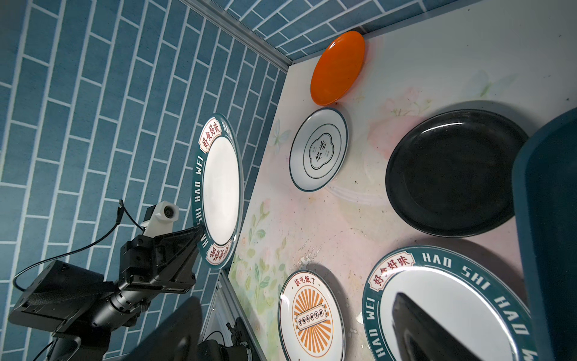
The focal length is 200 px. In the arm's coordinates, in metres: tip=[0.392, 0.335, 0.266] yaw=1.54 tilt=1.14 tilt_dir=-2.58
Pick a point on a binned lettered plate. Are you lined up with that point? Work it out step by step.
Binned lettered plate: pixel (217, 174)
Going straight down, the gripper lands at: (450, 287)
Offset right in the picture ≈ -0.176 m
Offset up in the picture ≈ 0.133 m
Picture right, in the arm's axes = (cos(yaw), sin(yaw)) = (cos(1.54), sin(1.54)) = (0.031, 1.000)
Picture up, in the arm's axes = (-sin(yaw), cos(yaw)) = (-1.000, 0.031)
Move = offset right × picture right + offset up × picture up = -0.176 × (0.031, 1.000) + 0.133 × (-1.000, 0.031) = (-0.138, -0.172) m
New position = tip + move = (0.392, 0.335) + (-0.138, -0.172) = (0.254, 0.163) m
Length of the move = √((-0.138)² + (-0.172)²) = 0.221 m
Lined up (within 0.02 m)? 0.221 ≥ 0.02, so no
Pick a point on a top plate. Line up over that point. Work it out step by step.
Top plate: pixel (321, 138)
Going straight down, the gripper lands at: (450, 287)
Offset right in the picture ≈ -0.173 m
Offset up in the picture ≈ 0.285 m
Picture right, in the arm's axes = (cos(yaw), sin(yaw)) = (cos(1.54), sin(1.54)) = (0.031, 1.000)
Picture up, in the arm's axes = (-sin(yaw), cos(yaw)) = (-1.000, 0.031)
Move = offset right × picture right + offset up × picture up = -0.173 × (0.031, 1.000) + 0.285 × (-1.000, 0.031) = (-0.290, -0.164) m
New position = tip + move = (0.392, 0.335) + (-0.290, -0.164) = (0.102, 0.171) m
Length of the move = √((-0.290)² + (-0.164)²) = 0.333 m
Lined up to begin with (within 0.02 m)? 0.333 ≥ 0.02, so no
